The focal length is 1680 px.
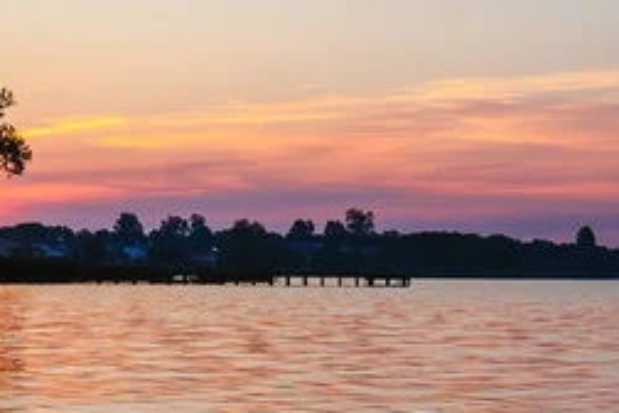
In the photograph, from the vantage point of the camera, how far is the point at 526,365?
48628 mm

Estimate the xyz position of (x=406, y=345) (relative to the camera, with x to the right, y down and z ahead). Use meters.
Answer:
(3.55, 5.08, 61.38)

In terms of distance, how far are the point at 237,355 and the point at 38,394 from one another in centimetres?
1740

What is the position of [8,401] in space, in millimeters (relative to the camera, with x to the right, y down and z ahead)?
(-5999, 3892, 33164)

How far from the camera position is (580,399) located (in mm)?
35521

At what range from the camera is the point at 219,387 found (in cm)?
3788

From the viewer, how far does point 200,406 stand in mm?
32408

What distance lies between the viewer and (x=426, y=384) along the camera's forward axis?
39.6 meters

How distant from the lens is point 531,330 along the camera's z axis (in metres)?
78.9

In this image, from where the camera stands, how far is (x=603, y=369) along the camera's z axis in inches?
1833

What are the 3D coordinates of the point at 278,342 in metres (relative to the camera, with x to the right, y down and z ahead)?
(-1.13, 5.04, 61.77)

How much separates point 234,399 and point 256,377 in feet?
23.8

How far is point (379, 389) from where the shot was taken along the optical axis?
37769mm

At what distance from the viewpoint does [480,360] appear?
5106 cm

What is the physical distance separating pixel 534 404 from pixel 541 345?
28.4 m
